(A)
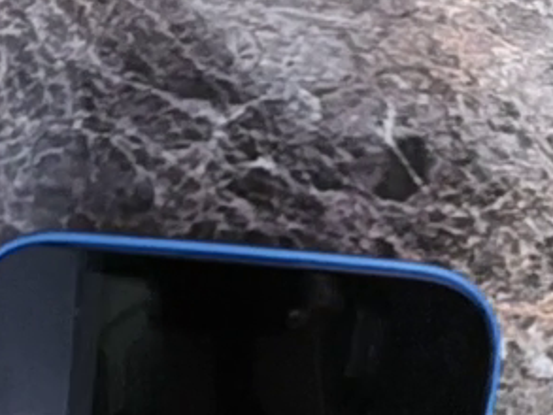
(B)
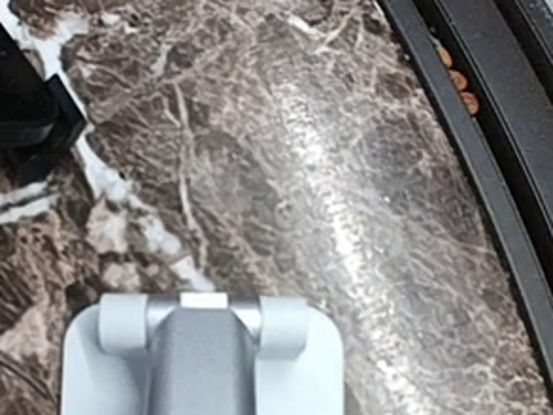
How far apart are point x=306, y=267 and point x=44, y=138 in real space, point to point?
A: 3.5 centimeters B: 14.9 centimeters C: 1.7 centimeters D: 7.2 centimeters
D
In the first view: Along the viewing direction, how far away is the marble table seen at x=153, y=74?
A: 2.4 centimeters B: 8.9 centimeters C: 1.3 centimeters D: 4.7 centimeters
B
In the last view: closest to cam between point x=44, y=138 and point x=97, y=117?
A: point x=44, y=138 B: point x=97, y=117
A
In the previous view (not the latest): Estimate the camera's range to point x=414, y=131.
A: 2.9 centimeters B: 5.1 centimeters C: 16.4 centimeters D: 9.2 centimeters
D
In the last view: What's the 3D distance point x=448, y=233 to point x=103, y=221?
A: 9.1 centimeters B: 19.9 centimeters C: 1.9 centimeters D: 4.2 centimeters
A
